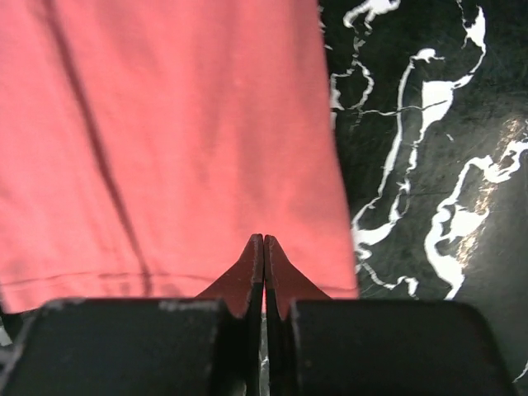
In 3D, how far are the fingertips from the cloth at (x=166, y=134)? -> Around 8.0 cm
